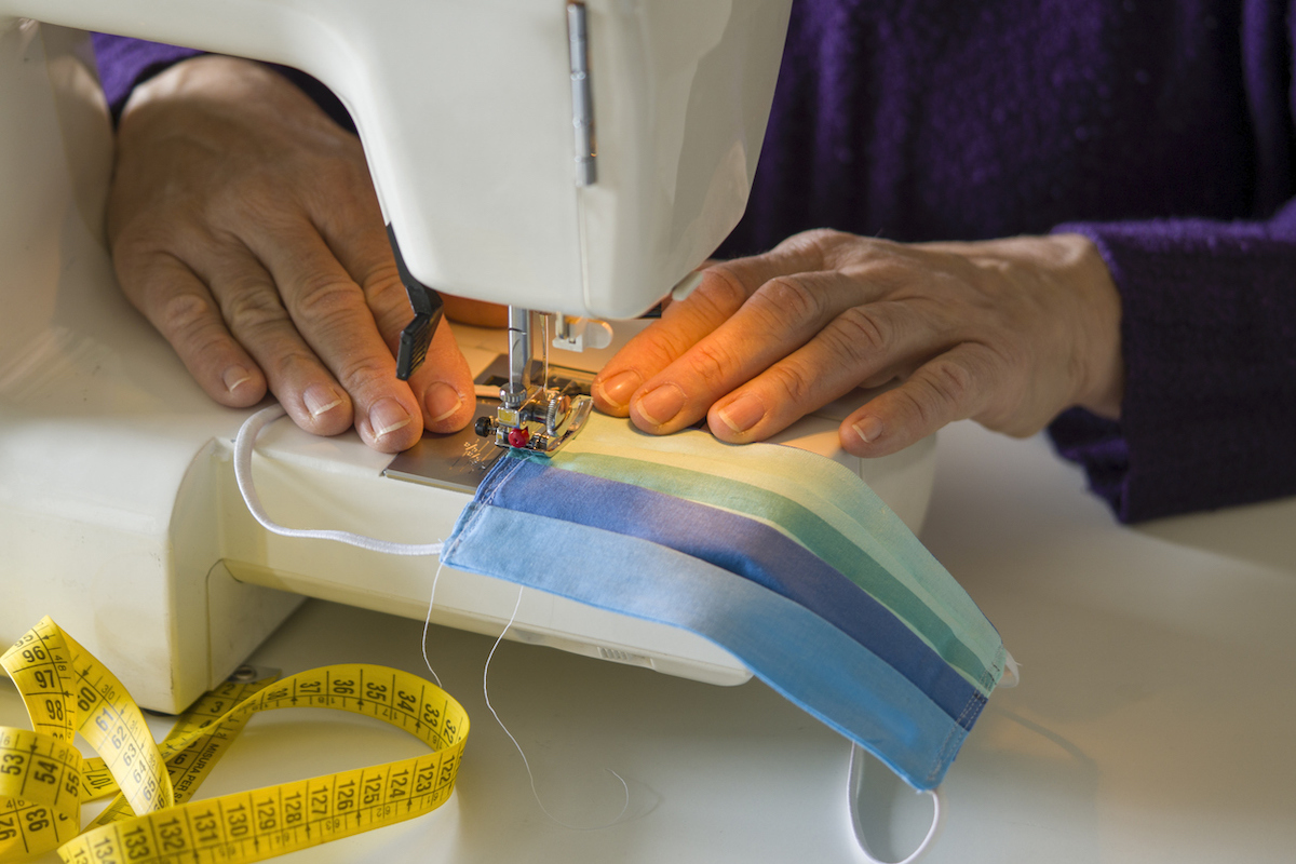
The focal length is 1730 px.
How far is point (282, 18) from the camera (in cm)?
45.3
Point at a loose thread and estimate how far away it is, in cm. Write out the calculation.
Location: (518, 746)
Edge pixels: (493, 645), (589, 829)
Span in the image = sqrt((589 - 493)**2 + (829 - 645)**2) = 208 px
True span ~ 5.9 cm
Depth = focal length * true span / span in the image = 1730 * 5.9 / 208 = 49.1 cm
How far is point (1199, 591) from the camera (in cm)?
58.5
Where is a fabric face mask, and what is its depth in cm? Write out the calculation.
Location: (753, 576)
Edge pixels: (497, 462), (998, 680)
Span in the image = sqrt((998 - 497)**2 + (680 - 462)**2) = 546 px
True span ~ 14.9 cm
Depth = focal length * true span / span in the image = 1730 * 14.9 / 546 = 47.2 cm
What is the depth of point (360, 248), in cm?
56.9
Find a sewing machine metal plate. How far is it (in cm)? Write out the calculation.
Location: (466, 443)
Edge pixels: (401, 480), (575, 368)
Span in the image = sqrt((575 - 401)**2 + (480 - 368)**2) = 207 px
True span ~ 6.0 cm
Depth = focal length * true span / span in the image = 1730 * 6.0 / 207 = 50.1 cm
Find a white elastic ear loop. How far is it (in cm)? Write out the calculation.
Location: (310, 534)
Edge pixels: (234, 448), (440, 552)
Span in the image = sqrt((440 - 234)**2 + (552 - 448)**2) = 231 px
True span ~ 6.7 cm
Depth = focal length * true span / span in the image = 1730 * 6.7 / 231 = 50.2 cm
